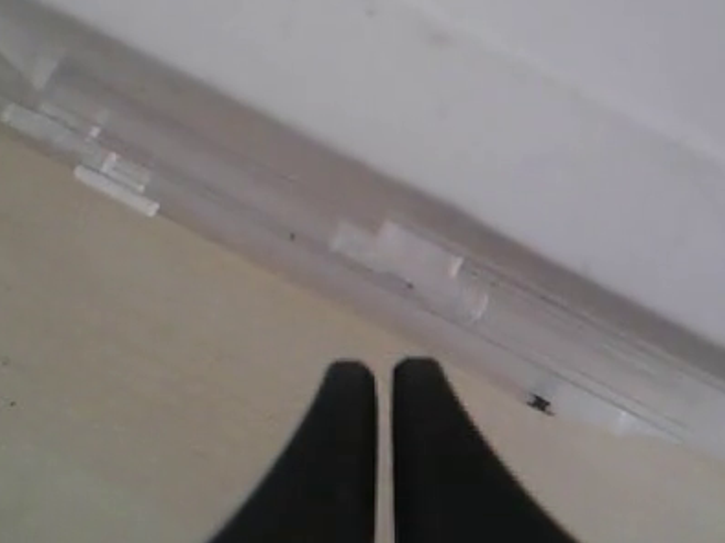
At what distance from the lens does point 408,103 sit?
10.7cm

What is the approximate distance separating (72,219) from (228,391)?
0.082 meters

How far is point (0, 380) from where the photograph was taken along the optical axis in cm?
31.6

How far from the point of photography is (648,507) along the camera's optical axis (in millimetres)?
324

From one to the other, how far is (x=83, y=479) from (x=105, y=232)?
0.273 ft

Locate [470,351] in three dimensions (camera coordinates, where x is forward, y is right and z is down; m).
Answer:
(0.322, 0.038, 0.028)

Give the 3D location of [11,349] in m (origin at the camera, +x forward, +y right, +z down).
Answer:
(0.317, -0.119, 0.026)

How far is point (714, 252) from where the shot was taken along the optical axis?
107 mm

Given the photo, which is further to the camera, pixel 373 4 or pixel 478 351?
pixel 478 351

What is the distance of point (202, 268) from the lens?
32.4cm

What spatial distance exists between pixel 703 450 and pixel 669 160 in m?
0.248

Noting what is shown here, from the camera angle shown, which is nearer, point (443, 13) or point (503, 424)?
point (443, 13)

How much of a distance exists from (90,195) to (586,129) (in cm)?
25.0

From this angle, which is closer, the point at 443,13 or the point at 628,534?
the point at 443,13

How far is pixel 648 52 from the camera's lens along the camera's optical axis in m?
0.108

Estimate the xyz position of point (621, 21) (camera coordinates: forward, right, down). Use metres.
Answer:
(0.108, 0.032, -0.031)

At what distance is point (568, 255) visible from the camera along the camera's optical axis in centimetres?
10.7

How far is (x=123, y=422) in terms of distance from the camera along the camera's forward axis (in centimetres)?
31.7

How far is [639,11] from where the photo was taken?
0.356 ft

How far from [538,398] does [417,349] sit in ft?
0.151

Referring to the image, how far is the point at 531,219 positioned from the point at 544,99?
0.014 meters
